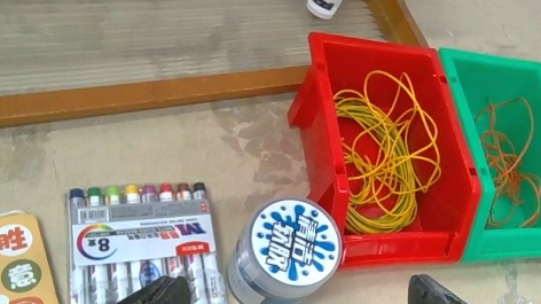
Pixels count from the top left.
Input: How far away from the fingertips is the marker pack located at x=141, y=226? Answer in a sentence.
Output: The gap between the jaw tips and the marker pack located at x=141, y=226 is about 22.6 centimetres.
Input: Distance from the jaw tips to the green bin located at x=492, y=78 along the approach axis? Answer in a sentence.
Output: Counting only the direction the gripper points, the green bin located at x=492, y=78 is ahead of the jaw tips by 31.8 centimetres.
Input: What is the Euclidean distance from the gripper fingertips to the red bin located at x=346, y=57? Answer in a sentence.
Output: The red bin located at x=346, y=57 is located 29.5 centimetres from the end effector's fingertips.
Input: Which way is the green bin located at x=492, y=78 from the gripper, left or right? Answer in a sentence.
Output: To grasp the green bin located at x=492, y=78, the jaws have to slide right.
